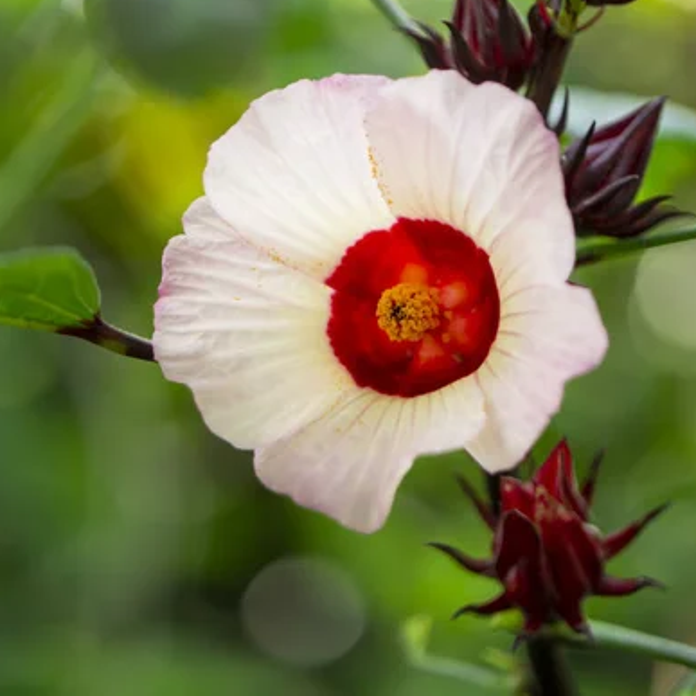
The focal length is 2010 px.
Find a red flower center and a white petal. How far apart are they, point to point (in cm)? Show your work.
Red flower center: at (412, 308), depth ≈ 39.7 cm
White petal: at (243, 333), depth ≈ 37.6 cm
Difference in the image plane ≈ 3.2 cm
Depth difference = 39.7 − 37.6 = 2.1 cm
Total distance = √(difference in the image plane² + depth difference²) = √(3.2² + 2.1²) = 3.8 cm
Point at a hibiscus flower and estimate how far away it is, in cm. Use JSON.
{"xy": [378, 285], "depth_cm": 39.8}
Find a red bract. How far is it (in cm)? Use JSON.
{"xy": [551, 547], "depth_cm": 37.8}
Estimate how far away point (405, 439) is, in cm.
36.0
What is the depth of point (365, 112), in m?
0.364
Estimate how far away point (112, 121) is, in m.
0.928
